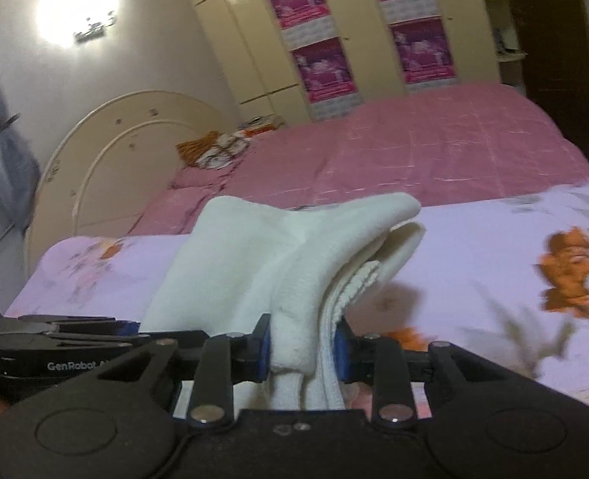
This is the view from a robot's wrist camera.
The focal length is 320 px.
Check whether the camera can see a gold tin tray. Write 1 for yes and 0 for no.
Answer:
0
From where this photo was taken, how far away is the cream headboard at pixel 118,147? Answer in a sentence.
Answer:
Judging by eye, the cream headboard at pixel 118,147 is 1.36 metres from the camera.
